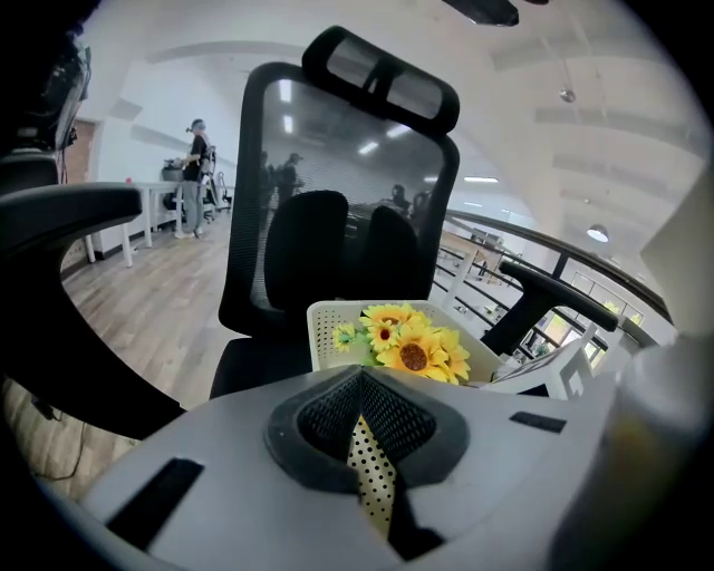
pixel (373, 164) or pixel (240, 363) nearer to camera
pixel (240, 363)
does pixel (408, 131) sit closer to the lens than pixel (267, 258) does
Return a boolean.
False
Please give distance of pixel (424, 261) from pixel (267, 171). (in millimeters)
368
